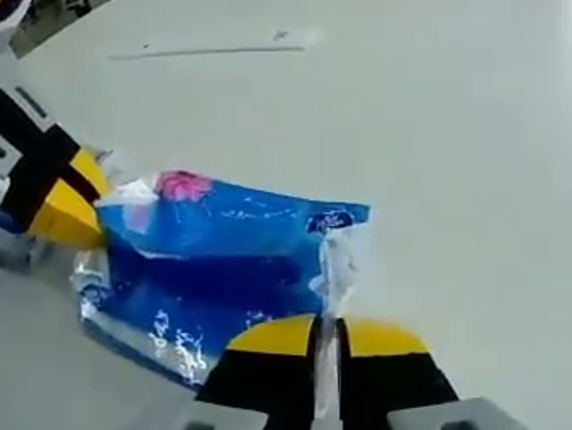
What's the z-distance of point (263, 201) from the camera?
0.193 m.
What's the z-distance of point (345, 131) from the camera?
0.235 m.
What's the z-distance of point (299, 104) from the camera?
0.265 m.
